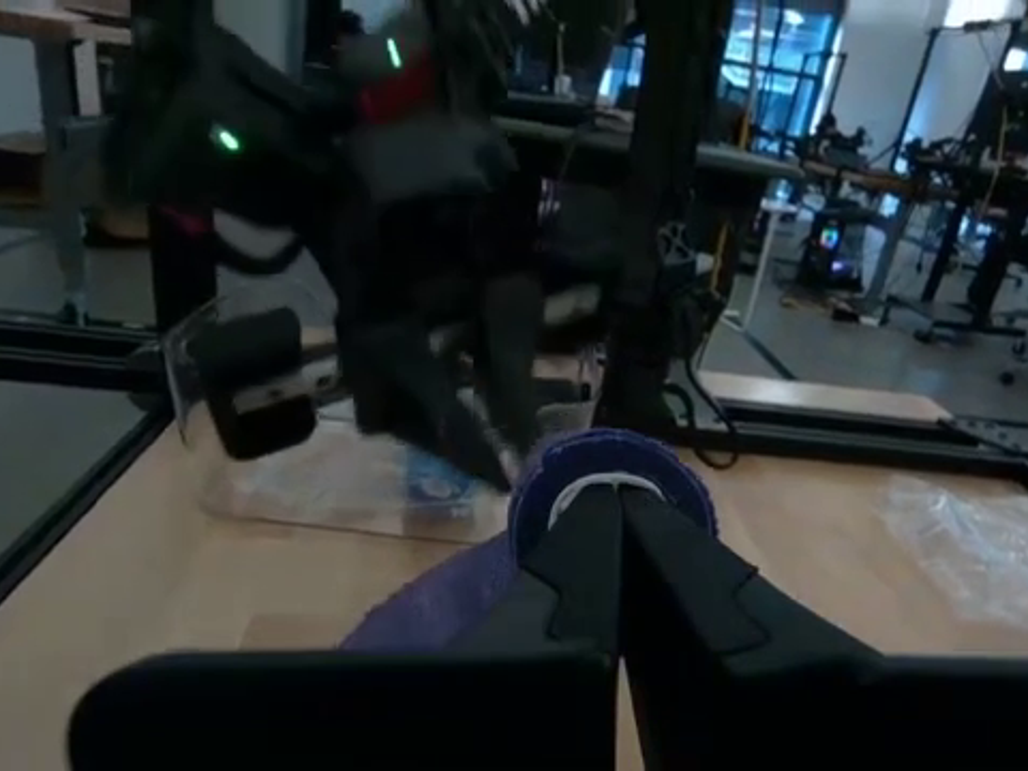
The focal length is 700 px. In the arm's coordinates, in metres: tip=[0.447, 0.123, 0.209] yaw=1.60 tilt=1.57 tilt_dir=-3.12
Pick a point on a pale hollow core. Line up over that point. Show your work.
Pale hollow core: pixel (598, 482)
Spot straight below the gripper: (616, 506)
Gap right in the image: about -0.004 m
Gap up in the image: about -0.004 m
Image right, in the arm's axes = (cos(yaw), sin(yaw)) = (cos(1.60), sin(1.60)) = (-0.029, 1.000)
Image up, in the arm's axes = (-sin(yaw), cos(yaw)) = (-1.000, -0.029)
Move = gap right * image right + gap up * image up = -0.004 * (-0.029, 1.000) + (-0.004) * (-1.000, -0.029) = (0.004, -0.004) m
Target = tip + move = (0.447, 0.123) + (0.004, -0.004) = (0.451, 0.119) m
Distance to move = sqrt(0.004^2 + (-0.004)^2) = 0.006 m
Lined up before moving (within 0.02 m)? 0.006 < 0.02, so yes
